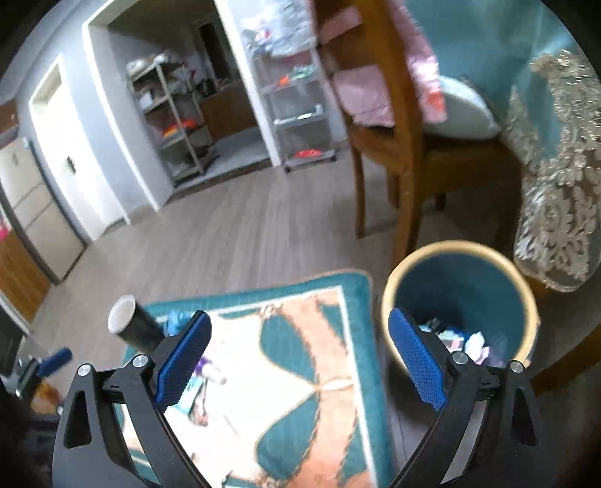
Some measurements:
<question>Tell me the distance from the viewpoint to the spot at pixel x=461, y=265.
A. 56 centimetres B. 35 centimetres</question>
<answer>B. 35 centimetres</answer>
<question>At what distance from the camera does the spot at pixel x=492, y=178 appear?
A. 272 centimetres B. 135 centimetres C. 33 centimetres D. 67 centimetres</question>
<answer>C. 33 centimetres</answer>
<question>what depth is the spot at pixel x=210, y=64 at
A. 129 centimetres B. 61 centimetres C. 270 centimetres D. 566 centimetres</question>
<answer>C. 270 centimetres</answer>
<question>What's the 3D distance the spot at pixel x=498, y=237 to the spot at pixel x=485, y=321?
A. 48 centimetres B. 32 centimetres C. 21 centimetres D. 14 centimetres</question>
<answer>B. 32 centimetres</answer>
